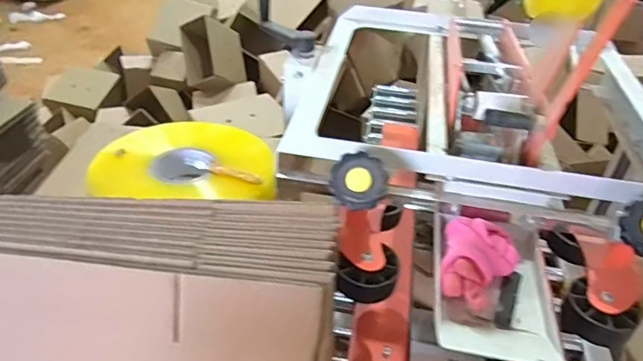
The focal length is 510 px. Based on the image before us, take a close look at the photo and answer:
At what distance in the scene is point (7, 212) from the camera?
565mm

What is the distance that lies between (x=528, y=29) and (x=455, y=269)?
611 mm

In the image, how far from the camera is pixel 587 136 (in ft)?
7.069

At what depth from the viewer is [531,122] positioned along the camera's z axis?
23.13 inches

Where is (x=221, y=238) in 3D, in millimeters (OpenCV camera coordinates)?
(-108, 63, 551)

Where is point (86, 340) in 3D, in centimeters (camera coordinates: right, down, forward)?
(-30.0, 20.4, 64.7)

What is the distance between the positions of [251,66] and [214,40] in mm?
266

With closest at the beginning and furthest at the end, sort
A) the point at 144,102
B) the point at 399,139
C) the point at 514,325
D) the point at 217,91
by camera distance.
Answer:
the point at 514,325 → the point at 399,139 → the point at 144,102 → the point at 217,91

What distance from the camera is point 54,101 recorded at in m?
2.395

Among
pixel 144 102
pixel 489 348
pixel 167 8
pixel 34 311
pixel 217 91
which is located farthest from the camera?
pixel 167 8

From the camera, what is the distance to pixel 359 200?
22.63 inches

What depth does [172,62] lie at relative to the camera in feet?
8.267

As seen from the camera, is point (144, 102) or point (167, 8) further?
point (167, 8)

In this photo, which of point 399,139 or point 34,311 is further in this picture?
point 399,139

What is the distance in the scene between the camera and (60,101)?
2.367m

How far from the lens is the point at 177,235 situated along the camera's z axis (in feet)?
1.809

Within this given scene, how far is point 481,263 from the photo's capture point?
558 mm

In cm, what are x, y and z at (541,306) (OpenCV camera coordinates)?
(24.4, 14.0, 56.2)

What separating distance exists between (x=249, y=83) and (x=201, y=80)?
0.739ft

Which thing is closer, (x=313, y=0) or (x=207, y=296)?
(x=207, y=296)

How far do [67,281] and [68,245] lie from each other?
12.3 centimetres

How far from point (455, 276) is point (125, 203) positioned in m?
0.383

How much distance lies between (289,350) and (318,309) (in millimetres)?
59
